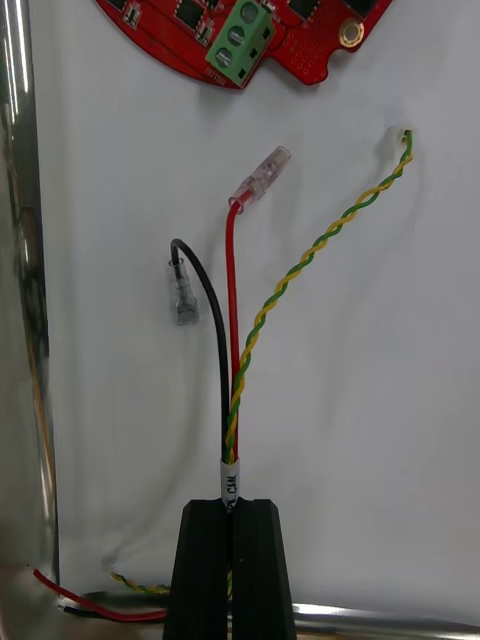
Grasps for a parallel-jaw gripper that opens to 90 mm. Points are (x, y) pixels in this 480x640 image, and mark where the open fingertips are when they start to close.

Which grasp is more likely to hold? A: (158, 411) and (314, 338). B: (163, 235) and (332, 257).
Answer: A

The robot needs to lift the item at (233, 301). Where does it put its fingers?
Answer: [[184, 365], [279, 366]]

